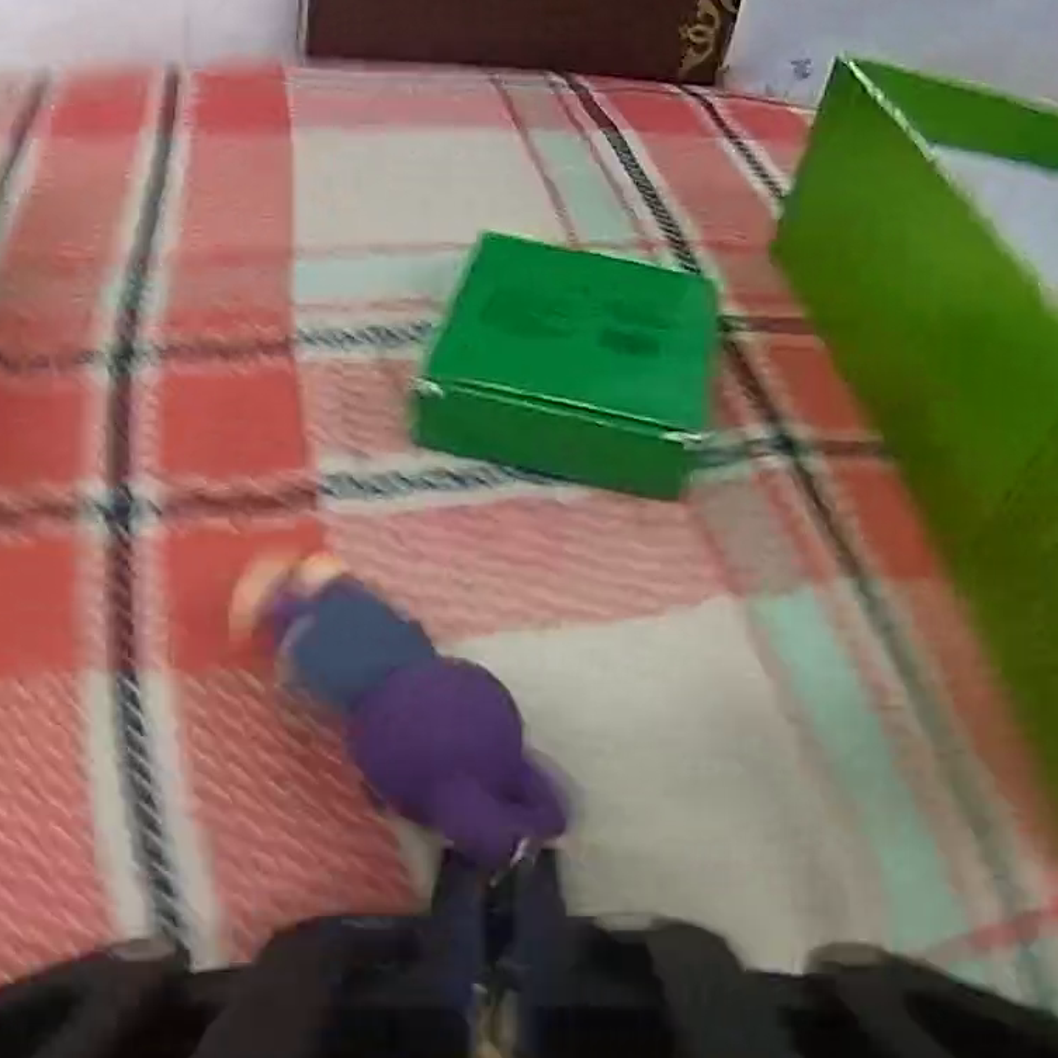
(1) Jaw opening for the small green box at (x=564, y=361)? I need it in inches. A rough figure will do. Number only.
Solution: 2
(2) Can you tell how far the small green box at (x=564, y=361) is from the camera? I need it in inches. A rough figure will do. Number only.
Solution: 8
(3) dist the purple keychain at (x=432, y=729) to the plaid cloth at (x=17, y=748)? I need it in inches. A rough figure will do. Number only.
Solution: 3
